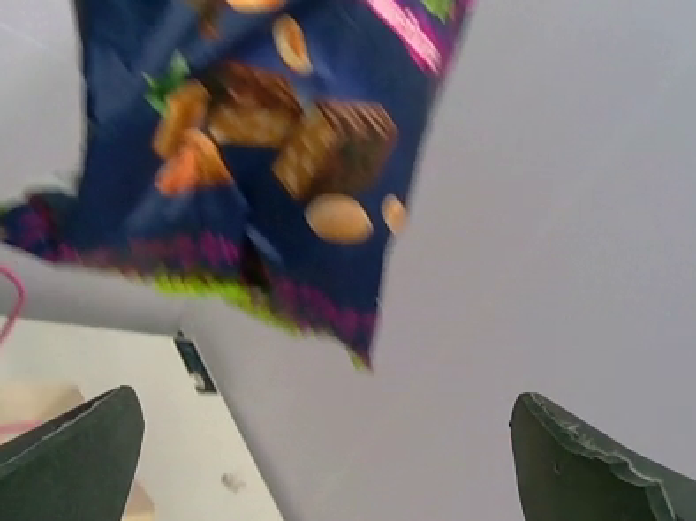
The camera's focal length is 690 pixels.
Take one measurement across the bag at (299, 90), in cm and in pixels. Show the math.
True size ≈ 12.7 cm
Edges: (78, 22), (424, 129)
Size in the image = sqrt((424 - 78)^2 + (129 - 22)^2) = 362 px
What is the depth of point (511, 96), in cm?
70.3
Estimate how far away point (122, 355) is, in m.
0.921
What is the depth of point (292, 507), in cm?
86.7
